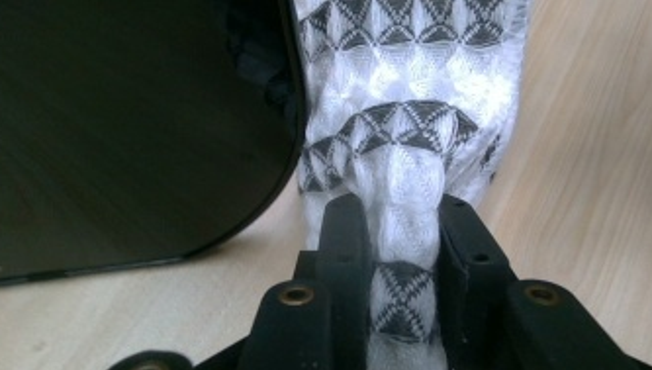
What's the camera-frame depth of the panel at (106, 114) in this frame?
105 mm
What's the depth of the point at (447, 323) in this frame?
75 mm
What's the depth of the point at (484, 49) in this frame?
93 mm
